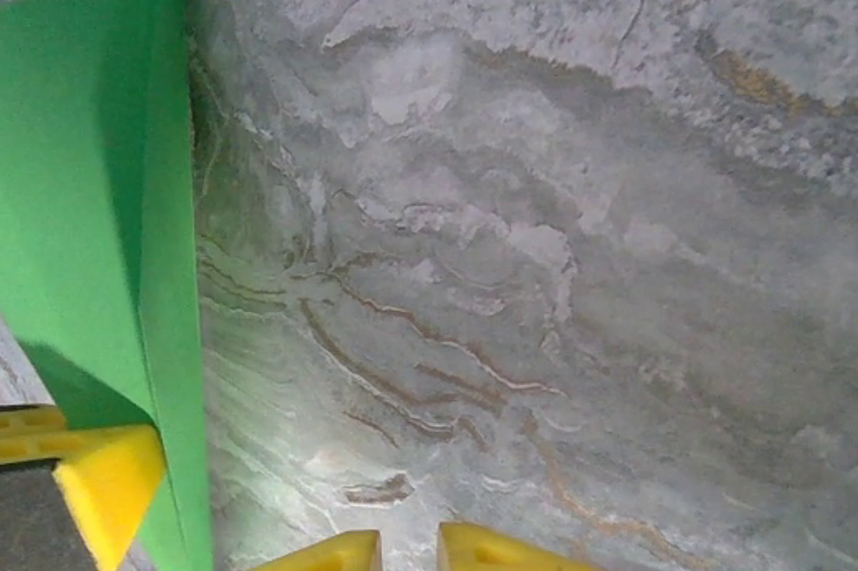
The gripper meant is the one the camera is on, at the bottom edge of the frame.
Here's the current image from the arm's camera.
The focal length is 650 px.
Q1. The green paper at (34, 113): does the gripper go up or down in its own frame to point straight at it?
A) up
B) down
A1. A

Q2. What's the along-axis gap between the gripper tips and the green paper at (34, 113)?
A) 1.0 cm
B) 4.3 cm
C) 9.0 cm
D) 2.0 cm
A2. C

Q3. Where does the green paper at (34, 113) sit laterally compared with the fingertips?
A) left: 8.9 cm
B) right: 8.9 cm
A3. A

